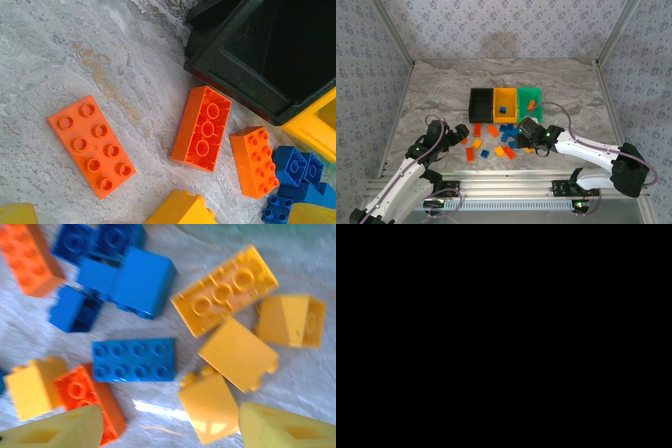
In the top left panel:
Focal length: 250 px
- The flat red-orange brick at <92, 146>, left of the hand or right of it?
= left
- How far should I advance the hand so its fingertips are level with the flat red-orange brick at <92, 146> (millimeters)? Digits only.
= 74
